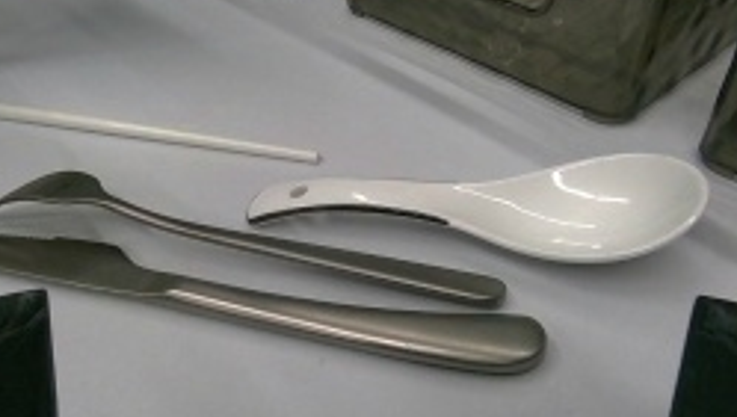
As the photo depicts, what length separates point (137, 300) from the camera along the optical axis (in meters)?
0.194

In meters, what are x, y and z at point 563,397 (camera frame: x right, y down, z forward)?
(0.048, 0.047, 0.162)

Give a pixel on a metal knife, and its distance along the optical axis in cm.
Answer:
(261, 300), 18.4 cm

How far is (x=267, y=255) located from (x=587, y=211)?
0.313ft

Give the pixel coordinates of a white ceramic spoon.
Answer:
(525, 205)

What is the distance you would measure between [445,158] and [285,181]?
5.8 centimetres

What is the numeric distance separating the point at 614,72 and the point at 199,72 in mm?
171

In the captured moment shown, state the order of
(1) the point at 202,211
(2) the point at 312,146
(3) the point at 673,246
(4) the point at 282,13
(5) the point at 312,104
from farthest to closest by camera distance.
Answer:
(4) the point at 282,13 > (5) the point at 312,104 > (2) the point at 312,146 > (1) the point at 202,211 > (3) the point at 673,246

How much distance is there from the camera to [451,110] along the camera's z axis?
0.831ft

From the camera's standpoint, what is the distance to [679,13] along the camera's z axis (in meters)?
0.223

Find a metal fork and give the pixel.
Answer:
(232, 243)

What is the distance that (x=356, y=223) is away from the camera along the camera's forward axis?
212mm

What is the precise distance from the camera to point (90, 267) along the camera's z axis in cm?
20.1

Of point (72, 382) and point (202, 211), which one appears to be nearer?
point (72, 382)

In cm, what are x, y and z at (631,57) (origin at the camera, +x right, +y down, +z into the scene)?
(8.4, -4.8, 22.4)

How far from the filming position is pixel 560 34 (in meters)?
0.235

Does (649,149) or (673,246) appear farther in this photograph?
(649,149)

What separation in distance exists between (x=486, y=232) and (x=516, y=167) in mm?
43

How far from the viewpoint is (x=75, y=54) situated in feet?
1.034

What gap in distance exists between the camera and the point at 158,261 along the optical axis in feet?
0.675
